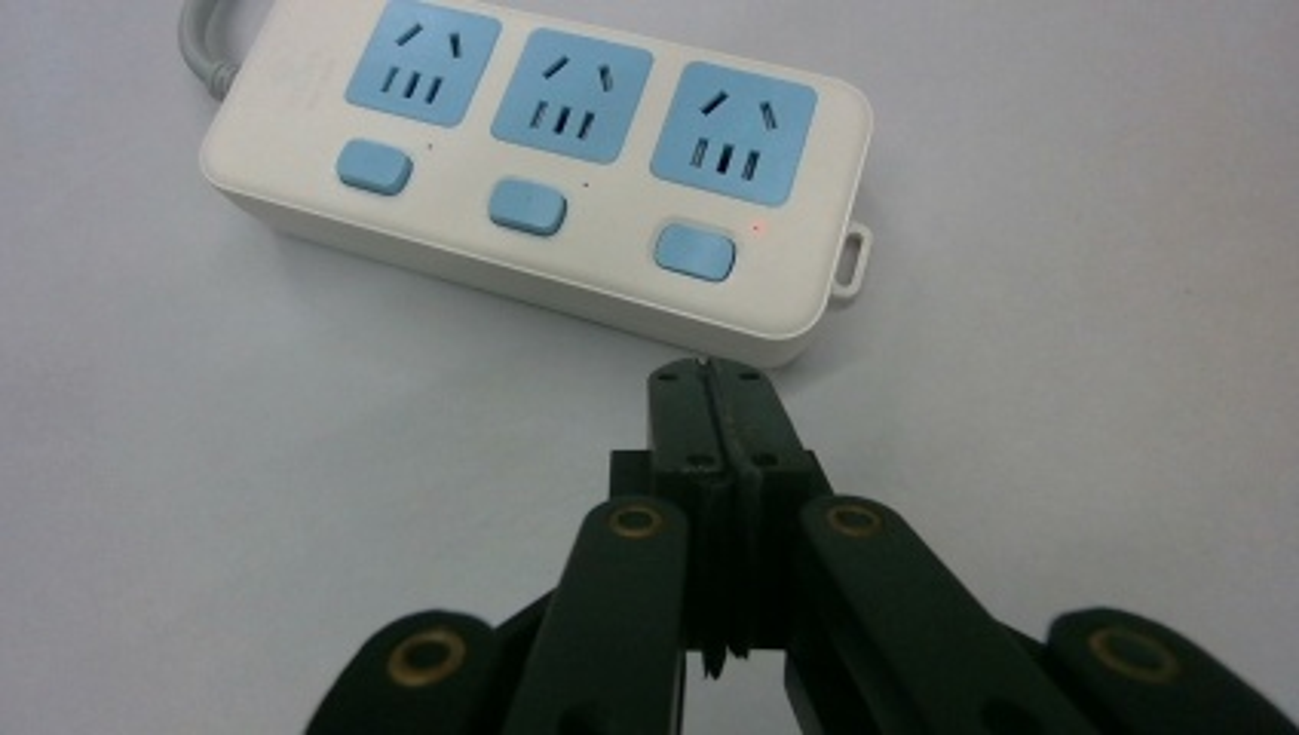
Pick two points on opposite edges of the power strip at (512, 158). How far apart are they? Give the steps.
Real span ≈ 17.7 cm
Edge pixels: (227, 95), (870, 238)
Span in pixels = sqrt((870 - 227)^2 + (238 - 95)^2) = 659 px
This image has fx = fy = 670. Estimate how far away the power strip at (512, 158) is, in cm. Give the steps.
Distance from the camera = focal length * real span / span in pixels = 670 * 17.7 / 659 = 18.0 cm
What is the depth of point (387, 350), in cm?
18.8
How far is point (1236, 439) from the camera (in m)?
0.165
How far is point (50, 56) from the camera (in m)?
0.223
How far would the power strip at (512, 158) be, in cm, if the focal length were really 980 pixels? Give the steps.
Distance from the camera = focal length * real span / span in pixels = 980 * 17.7 / 659 = 26.3 cm
